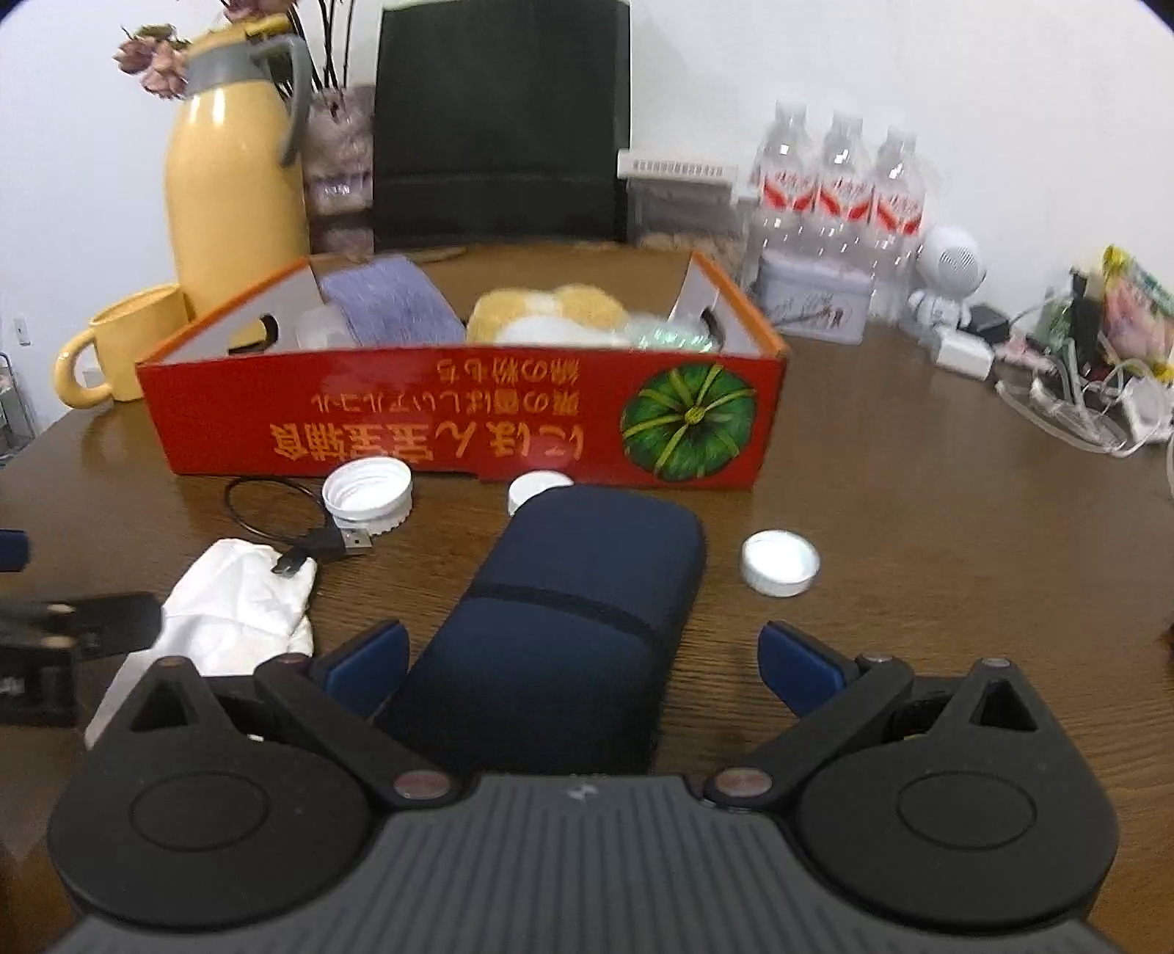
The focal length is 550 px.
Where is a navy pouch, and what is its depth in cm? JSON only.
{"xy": [544, 674], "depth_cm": 13.7}
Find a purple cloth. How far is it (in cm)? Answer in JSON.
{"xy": [389, 303], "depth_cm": 31.3}
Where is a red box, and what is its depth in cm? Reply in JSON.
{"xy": [601, 415], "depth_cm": 23.3}
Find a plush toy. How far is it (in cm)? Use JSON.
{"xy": [593, 310], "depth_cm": 29.5}
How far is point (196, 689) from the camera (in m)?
0.066
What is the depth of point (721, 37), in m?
0.416
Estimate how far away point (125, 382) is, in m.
0.333
